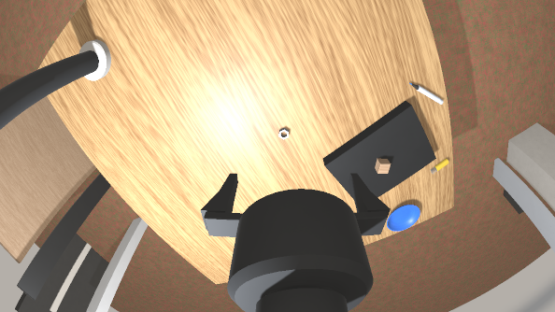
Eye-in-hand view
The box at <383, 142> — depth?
0.463 m
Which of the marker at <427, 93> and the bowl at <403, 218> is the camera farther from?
the bowl
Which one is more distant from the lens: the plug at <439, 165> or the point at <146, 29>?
the plug at <439, 165>
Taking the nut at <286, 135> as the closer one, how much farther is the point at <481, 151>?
0.813 m
